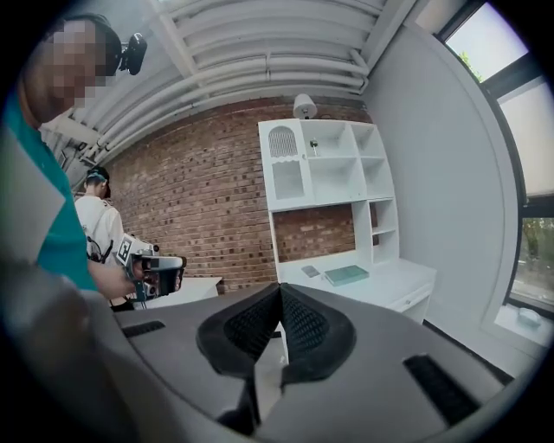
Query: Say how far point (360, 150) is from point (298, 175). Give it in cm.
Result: 80.5
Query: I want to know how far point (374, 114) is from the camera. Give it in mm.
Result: 1075
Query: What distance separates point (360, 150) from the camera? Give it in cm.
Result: 105.9
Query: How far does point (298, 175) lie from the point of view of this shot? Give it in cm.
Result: 81.3
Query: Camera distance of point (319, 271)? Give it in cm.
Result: 95.6
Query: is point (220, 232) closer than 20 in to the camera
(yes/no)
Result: No
